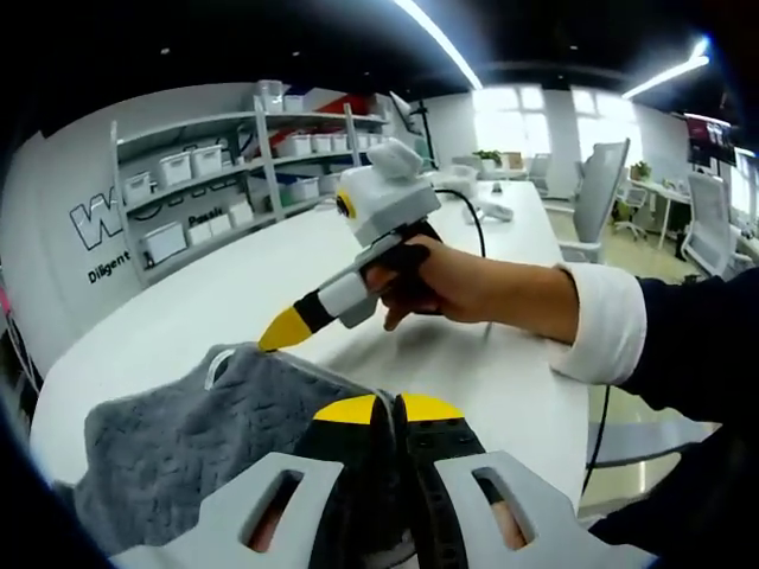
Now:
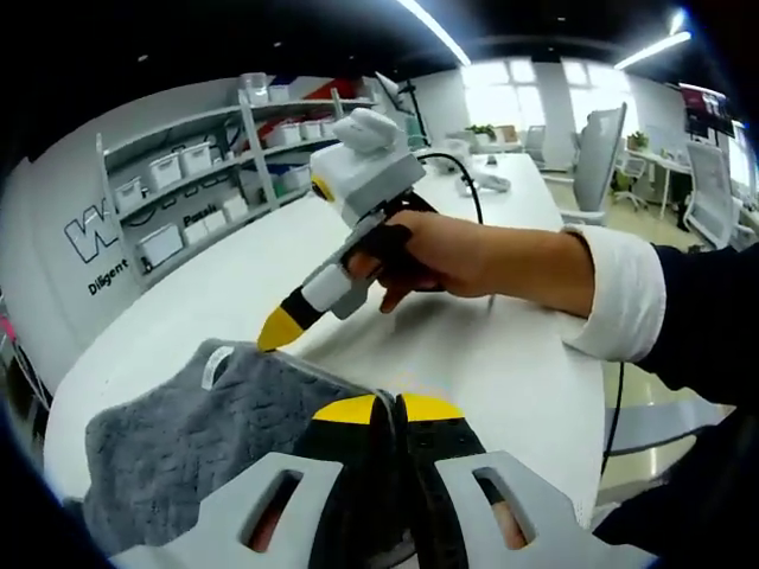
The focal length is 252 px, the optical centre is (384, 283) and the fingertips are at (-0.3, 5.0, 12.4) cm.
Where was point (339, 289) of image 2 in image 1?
[355, 297]
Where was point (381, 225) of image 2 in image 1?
[400, 244]
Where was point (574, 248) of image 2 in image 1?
[563, 283]
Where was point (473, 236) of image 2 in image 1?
[475, 267]
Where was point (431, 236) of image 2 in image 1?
[440, 262]
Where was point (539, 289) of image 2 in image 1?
[531, 319]
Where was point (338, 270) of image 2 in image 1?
[357, 279]
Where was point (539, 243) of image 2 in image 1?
[532, 277]
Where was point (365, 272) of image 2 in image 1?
[379, 285]
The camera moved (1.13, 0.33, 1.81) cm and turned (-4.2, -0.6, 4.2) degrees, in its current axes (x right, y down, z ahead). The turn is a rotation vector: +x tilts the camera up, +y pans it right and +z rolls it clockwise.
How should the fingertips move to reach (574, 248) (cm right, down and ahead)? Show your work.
Match in image 1: (563, 283)
Lens distortion: too large to triangulate
Depth: about 14.5 cm
Right of the camera: about 14.1 cm
Down from the camera: about -2.6 cm
From the fingertips = (right, down, depth) - fingertips = (14.1, -2.6, 14.5) - (-0.3, 5.0, 12.4) = (14.4, -7.6, 2.1) cm
Between the fingers? no
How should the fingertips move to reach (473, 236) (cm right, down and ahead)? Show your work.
Match in image 1: (475, 267)
Lens distortion: small
Corrected for the turn = (475, 267) rotated by (4.2, 0.6, -4.2) degrees = (477, 241)
Shift in y = 241 - 236 = 5 px, too small to triangulate
Depth: about 16.6 cm
Right of the camera: about 6.3 cm
Down from the camera: about -3.3 cm
From the fingertips = (right, down, depth) - fingertips = (6.3, -3.3, 16.6) - (-0.3, 5.0, 12.4) = (6.6, -8.3, 4.2) cm
Between the fingers? no
